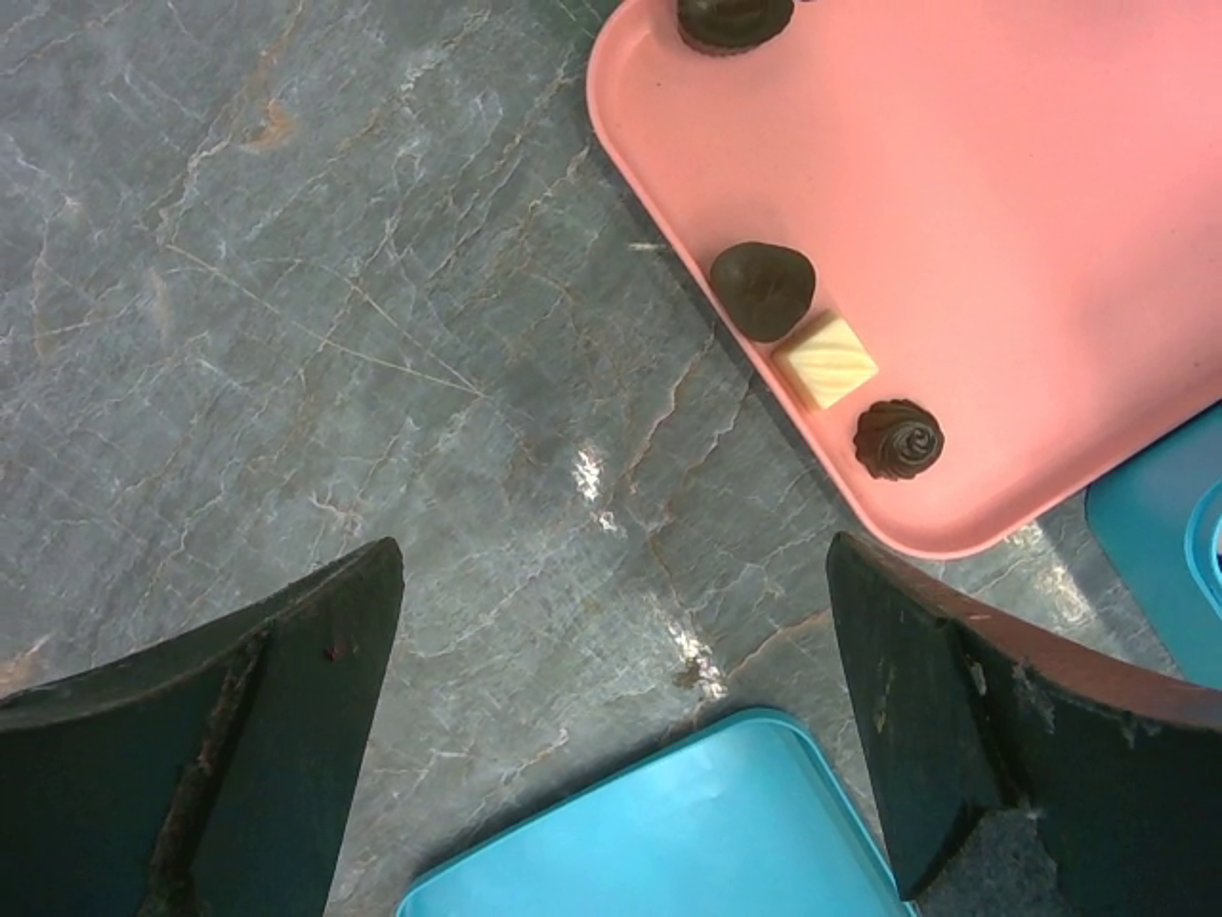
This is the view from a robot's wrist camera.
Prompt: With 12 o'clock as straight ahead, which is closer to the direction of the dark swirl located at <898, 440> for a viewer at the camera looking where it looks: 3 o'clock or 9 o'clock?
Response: 3 o'clock

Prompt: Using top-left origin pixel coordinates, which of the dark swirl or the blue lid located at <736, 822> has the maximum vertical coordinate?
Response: the blue lid

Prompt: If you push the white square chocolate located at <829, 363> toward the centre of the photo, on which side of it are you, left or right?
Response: right

